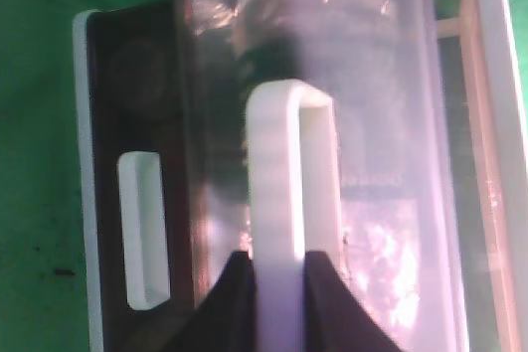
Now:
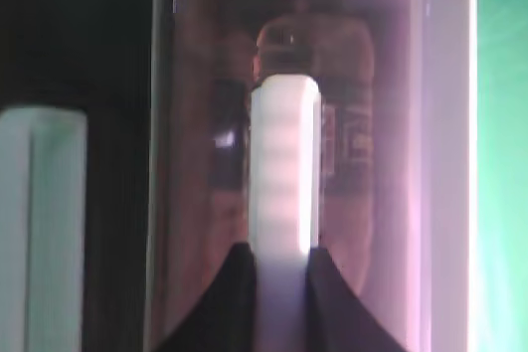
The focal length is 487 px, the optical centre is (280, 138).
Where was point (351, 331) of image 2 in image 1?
on the gripper
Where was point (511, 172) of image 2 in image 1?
out of view
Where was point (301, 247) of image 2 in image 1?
moved
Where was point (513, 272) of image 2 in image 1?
out of view
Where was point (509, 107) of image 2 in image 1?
out of view
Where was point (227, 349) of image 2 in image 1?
on the gripper
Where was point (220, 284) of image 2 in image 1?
on the gripper
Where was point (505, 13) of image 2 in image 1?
out of view
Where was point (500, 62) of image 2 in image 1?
out of view
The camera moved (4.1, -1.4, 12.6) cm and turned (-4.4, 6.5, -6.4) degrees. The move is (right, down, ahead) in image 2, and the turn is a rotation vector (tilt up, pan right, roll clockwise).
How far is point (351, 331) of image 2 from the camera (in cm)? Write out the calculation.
Same point in image 1: it moves with the camera, so can't triangulate
Depth: about 8.0 cm
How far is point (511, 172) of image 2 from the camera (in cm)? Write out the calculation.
Same point in image 1: out of view, so can't triangulate
Depth: about 35.8 cm
